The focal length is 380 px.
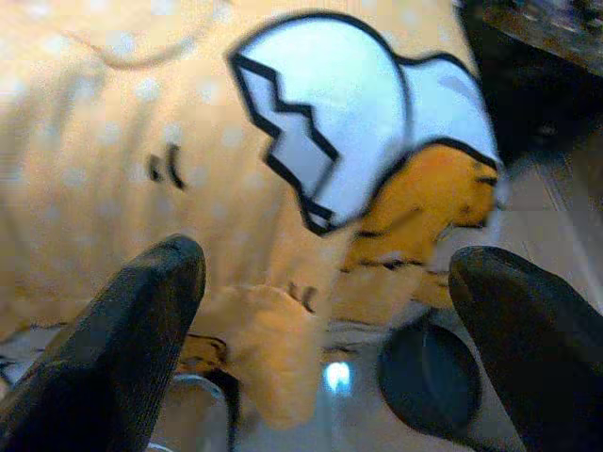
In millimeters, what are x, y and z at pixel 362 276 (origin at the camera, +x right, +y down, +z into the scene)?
(48, 44, 304)

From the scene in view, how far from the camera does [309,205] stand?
213 millimetres

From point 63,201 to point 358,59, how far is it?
0.551 ft

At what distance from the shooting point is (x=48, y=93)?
0.558ft

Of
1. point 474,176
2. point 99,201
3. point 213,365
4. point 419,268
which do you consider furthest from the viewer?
point 213,365

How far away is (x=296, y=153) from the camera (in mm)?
194

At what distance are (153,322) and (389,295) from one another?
28.8cm

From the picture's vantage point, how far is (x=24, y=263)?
0.233 metres

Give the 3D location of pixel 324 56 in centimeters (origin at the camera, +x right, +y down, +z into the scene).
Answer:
(1.1, -8.0, 18.4)

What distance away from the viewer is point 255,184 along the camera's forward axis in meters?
0.203

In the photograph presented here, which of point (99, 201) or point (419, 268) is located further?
point (419, 268)

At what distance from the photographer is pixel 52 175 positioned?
0.187 m

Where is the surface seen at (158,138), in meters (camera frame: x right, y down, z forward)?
(-0.069, -0.040, 0.183)

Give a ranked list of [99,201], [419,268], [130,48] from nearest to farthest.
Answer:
1. [130,48]
2. [99,201]
3. [419,268]

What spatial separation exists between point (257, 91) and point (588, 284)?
3.070 feet

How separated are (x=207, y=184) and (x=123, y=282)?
13.4 centimetres

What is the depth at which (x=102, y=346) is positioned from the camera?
0.191 feet

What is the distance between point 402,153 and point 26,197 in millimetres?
201

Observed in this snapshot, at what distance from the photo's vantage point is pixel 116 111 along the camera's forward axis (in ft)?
0.577

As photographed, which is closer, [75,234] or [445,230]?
[75,234]

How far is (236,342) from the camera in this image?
339mm

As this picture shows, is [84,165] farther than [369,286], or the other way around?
[369,286]

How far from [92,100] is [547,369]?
19.3cm
